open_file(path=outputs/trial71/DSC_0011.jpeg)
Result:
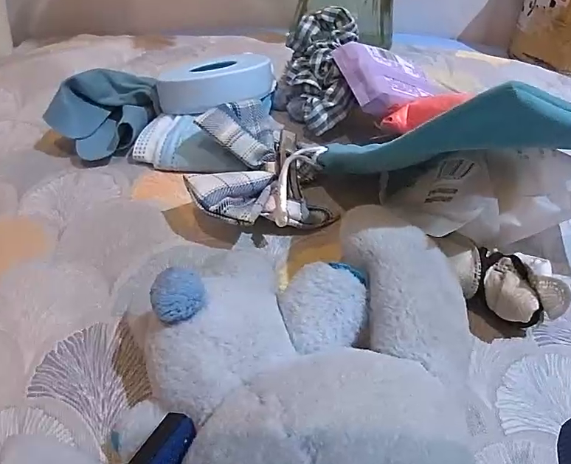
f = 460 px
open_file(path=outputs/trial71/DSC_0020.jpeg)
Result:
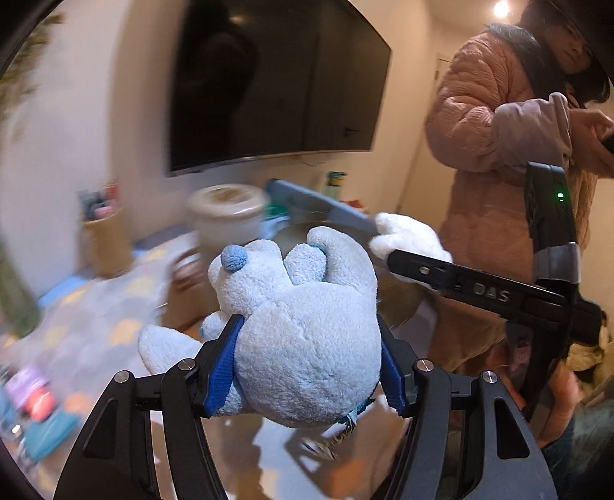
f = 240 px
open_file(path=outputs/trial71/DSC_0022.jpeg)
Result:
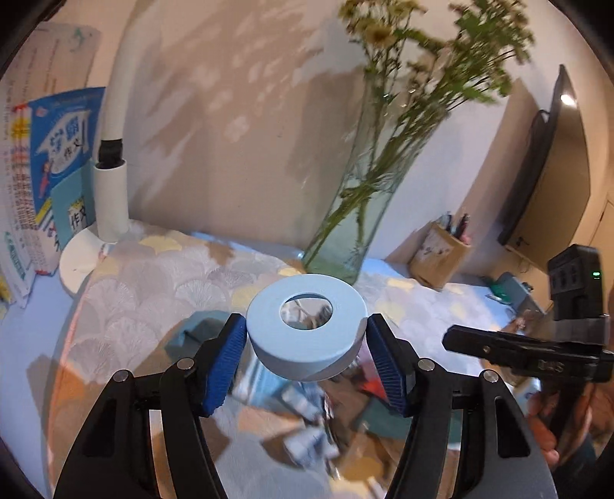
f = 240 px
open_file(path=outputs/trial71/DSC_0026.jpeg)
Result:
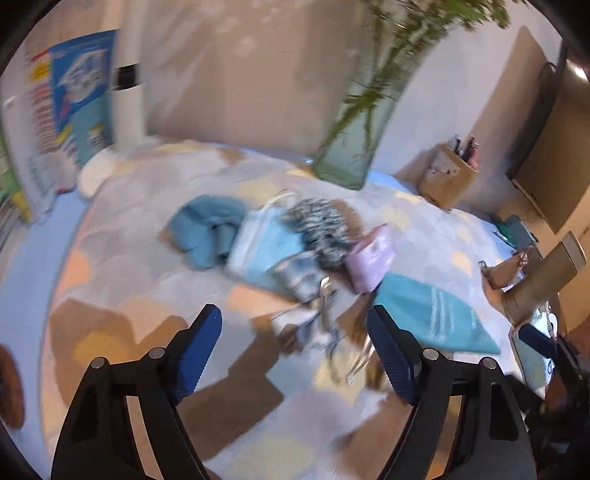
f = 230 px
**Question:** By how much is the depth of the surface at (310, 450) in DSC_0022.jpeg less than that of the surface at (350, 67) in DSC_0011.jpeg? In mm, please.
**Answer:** 93 mm

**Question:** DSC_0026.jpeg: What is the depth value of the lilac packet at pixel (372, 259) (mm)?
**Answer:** 200 mm

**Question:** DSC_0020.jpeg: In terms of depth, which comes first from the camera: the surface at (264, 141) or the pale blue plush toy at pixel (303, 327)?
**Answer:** the pale blue plush toy at pixel (303, 327)

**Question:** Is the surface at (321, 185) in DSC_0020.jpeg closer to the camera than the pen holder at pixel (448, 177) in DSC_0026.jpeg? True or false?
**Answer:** false

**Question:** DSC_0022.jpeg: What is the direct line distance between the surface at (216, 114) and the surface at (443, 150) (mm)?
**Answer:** 372 mm

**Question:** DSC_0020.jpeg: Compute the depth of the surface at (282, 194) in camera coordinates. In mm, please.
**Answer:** 635 mm

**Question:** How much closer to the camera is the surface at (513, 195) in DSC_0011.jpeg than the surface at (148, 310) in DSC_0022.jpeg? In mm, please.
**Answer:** 39 mm

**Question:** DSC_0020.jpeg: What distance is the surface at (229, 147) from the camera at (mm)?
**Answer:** 406 mm

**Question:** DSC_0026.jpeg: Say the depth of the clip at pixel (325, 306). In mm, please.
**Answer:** 178 mm

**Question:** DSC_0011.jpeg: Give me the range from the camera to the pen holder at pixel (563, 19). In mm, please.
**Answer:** 359 mm

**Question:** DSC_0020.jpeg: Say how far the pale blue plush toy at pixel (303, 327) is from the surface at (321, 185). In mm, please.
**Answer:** 969 mm

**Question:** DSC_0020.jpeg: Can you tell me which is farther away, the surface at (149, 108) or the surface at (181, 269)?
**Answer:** the surface at (149, 108)

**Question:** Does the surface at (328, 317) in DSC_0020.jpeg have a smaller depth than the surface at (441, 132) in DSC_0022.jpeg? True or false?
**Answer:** true

